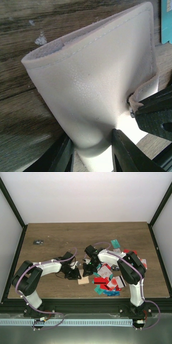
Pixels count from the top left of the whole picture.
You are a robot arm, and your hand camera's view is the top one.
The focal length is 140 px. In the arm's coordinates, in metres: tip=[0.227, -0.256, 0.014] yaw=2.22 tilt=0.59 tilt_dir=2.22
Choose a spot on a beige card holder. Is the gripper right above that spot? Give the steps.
Beige card holder: pixel (94, 75)
Where the gripper would land: (92, 138)
Error right in the image ≈ -0.001 m
Error up in the image ≈ 0.046 m
Image right, in the arm's axes = (cos(yaw), sin(yaw)) = (cos(2.22), sin(2.22)) = (-0.605, 0.797)
Image up, in the arm's axes = (-sin(yaw), cos(yaw)) = (-0.797, -0.605)
Move = error right × image right + error up × image up = -0.001 × (-0.605, 0.797) + 0.046 × (-0.797, -0.605) = (-0.036, -0.029) m
New position = tip + move = (0.227, -0.256) + (-0.036, -0.029) = (0.191, -0.285) m
Distance to move = √((-0.036)² + (-0.029)²) = 0.046 m
Lined up (within 0.02 m)? 0.046 ≥ 0.02, so no
